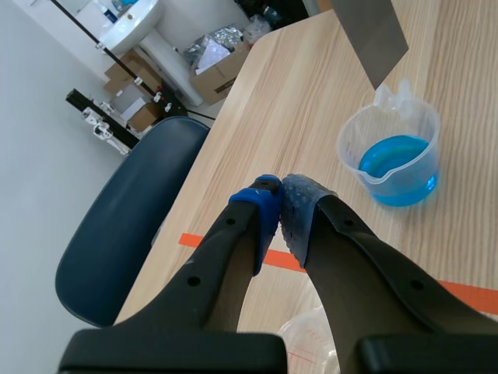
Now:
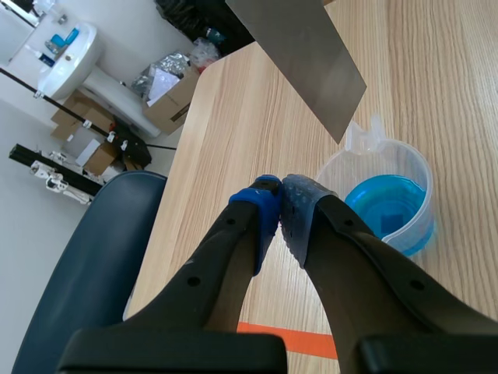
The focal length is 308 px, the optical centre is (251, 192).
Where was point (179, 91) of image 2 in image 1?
[227, 64]
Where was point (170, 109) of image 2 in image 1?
[216, 80]
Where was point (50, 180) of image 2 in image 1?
[97, 127]
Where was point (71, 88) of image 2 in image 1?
[129, 46]
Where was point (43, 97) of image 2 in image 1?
[103, 48]
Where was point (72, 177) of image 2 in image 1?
[117, 128]
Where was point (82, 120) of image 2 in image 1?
[134, 76]
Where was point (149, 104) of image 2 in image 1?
[197, 72]
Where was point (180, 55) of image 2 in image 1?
[234, 29]
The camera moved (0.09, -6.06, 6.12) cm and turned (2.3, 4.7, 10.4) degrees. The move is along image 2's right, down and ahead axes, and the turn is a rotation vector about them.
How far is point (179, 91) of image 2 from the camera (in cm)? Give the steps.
Match in image 1: (227, 64)
Lens distortion: small
Without the rotation = (227, 64) rotated by (-2.3, -4.7, -10.4) degrees = (180, 85)
Disparity in y = 85 - 91 = -6 px, too small to triangulate
Estimated depth: about 201.0 cm
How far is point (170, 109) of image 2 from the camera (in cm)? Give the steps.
Match in image 1: (216, 80)
Lens distortion: small
Without the rotation = (216, 80) rotated by (-2.3, -4.7, -10.4) degrees = (172, 103)
Disparity in y = 103 - 109 = -6 px, too small to triangulate
Estimated depth: about 207.6 cm
